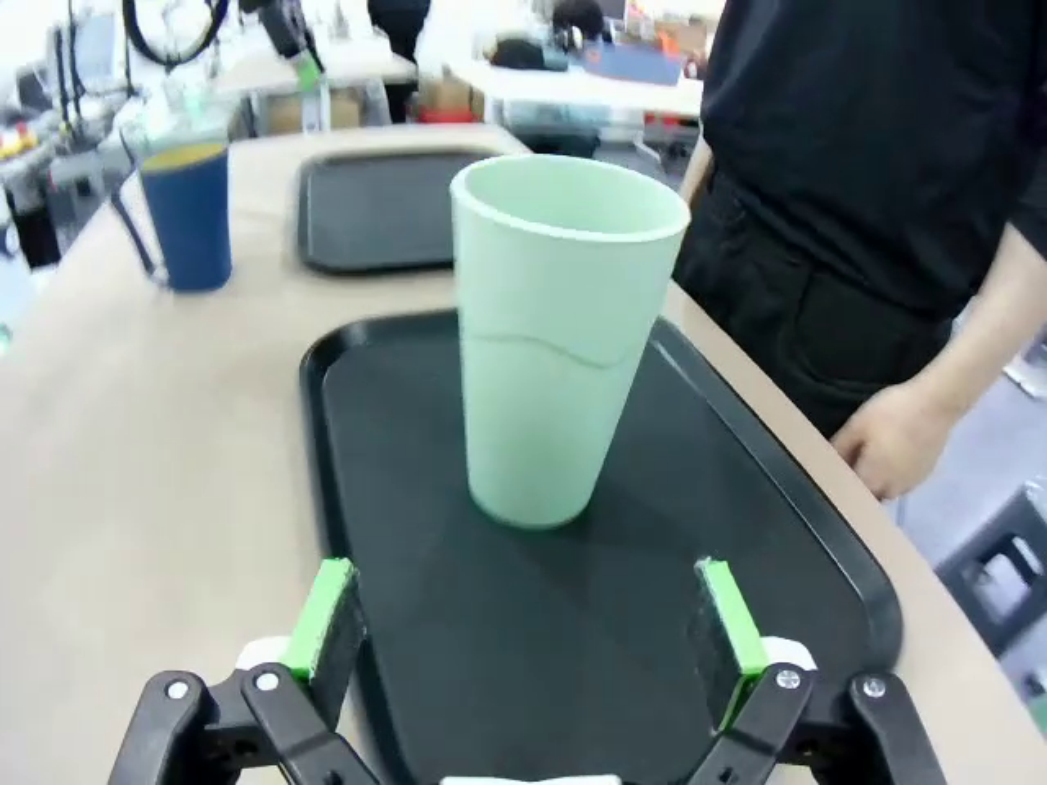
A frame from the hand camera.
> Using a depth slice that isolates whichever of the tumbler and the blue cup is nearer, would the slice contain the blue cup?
no
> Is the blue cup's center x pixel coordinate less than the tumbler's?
yes
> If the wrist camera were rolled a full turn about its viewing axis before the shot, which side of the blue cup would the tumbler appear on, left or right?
right
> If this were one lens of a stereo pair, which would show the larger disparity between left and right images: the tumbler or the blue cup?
the tumbler
